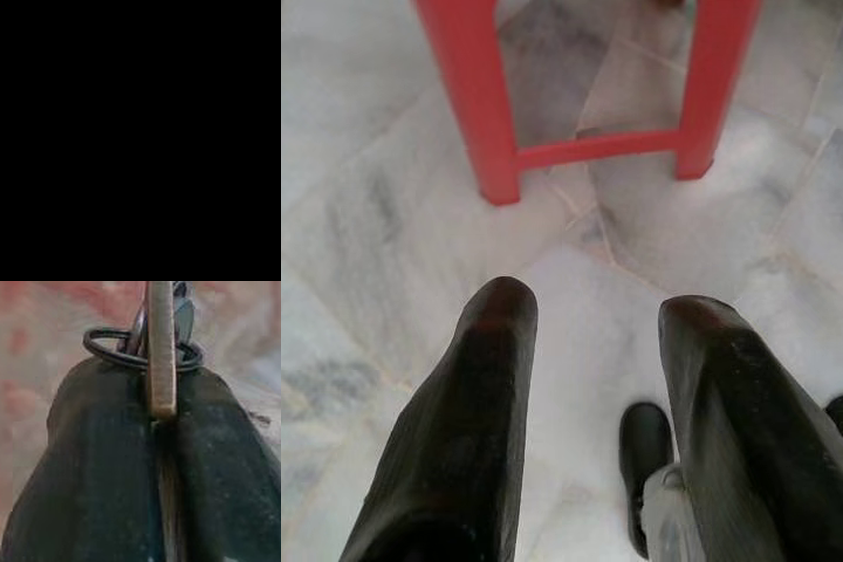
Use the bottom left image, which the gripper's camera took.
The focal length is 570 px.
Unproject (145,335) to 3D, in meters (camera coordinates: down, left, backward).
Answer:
(-0.013, -0.001, -0.084)

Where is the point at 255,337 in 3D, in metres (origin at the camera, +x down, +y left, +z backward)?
(-0.118, -0.160, -0.798)

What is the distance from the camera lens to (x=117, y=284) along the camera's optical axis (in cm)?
50.5

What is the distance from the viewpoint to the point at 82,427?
0.223 feet

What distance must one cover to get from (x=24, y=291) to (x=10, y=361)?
0.205 ft

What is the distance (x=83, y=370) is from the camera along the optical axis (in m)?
0.09

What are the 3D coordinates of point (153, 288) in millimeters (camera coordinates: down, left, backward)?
(-20, -2, -84)

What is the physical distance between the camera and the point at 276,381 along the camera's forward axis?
1033mm

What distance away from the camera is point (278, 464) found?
0.230ft

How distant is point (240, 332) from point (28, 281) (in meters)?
0.40

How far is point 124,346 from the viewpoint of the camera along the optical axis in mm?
91

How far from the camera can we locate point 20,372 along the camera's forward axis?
0.47 metres

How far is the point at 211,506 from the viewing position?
62 mm

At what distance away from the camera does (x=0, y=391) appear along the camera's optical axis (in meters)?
0.47
